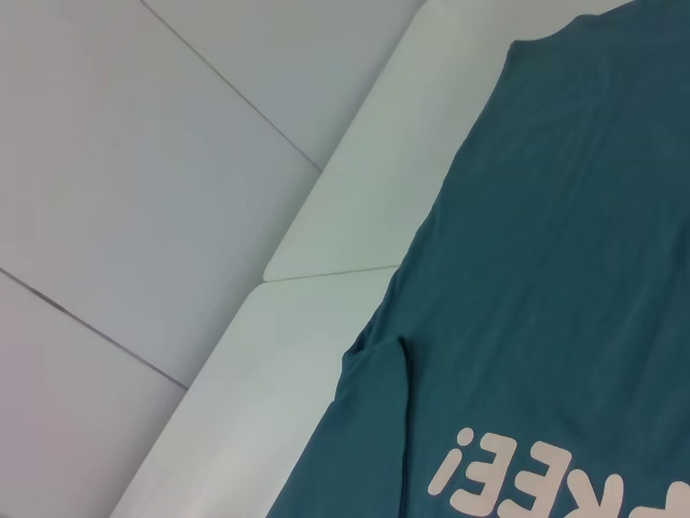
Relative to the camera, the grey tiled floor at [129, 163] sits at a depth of 0.870m.
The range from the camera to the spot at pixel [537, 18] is 0.776m.
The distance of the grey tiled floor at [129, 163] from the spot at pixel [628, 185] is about 0.633m.
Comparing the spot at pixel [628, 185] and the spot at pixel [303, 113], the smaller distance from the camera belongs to the spot at pixel [628, 185].
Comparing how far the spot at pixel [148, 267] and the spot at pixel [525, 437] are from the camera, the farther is the spot at pixel [148, 267].
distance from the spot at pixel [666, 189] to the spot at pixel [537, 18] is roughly 0.401m
